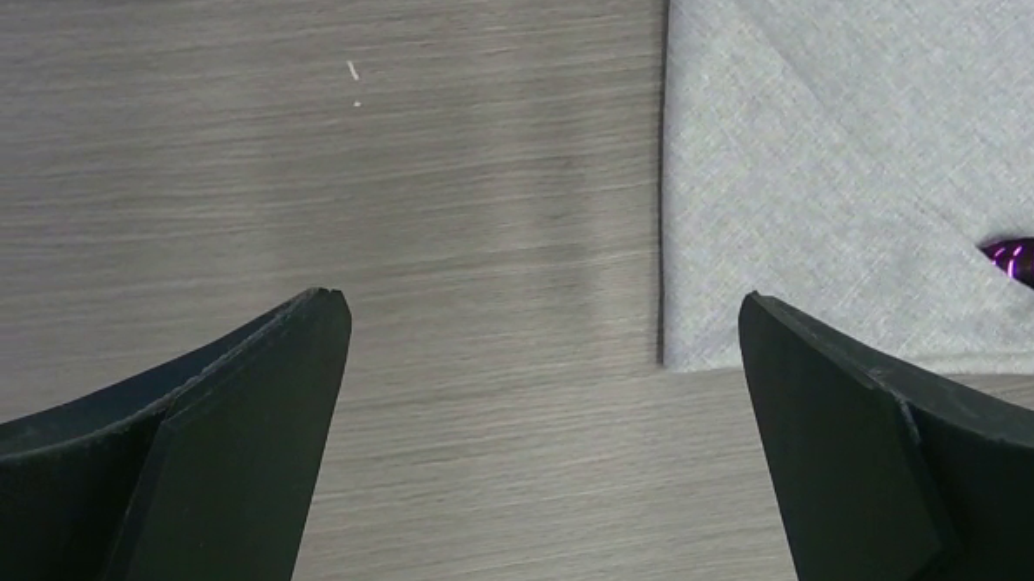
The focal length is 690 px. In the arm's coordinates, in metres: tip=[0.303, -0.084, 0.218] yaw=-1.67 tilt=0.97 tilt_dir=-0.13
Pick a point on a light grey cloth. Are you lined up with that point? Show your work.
Light grey cloth: pixel (892, 63)
Going straight down, the gripper lands at: (526, 292)
Error right in the picture ≈ 0.199 m
Error up in the picture ≈ 0.123 m
Picture right, in the arm's axes = (cos(yaw), sin(yaw)) = (cos(-1.67), sin(-1.67)) = (-0.099, -0.995)
Picture up, in the arm's axes = (-sin(yaw), cos(yaw)) = (0.995, -0.099)
Move = error right × picture right + error up × picture up = 0.199 × (-0.099, -0.995) + 0.123 × (0.995, -0.099) = (0.103, -0.210) m
Target = tip + move = (0.303, -0.084) + (0.103, -0.210) = (0.406, -0.294) m
Length of the move = √(0.103² + (-0.210)²) = 0.234 m
Lined up (within 0.02 m)? 0.234 ≥ 0.02, so no
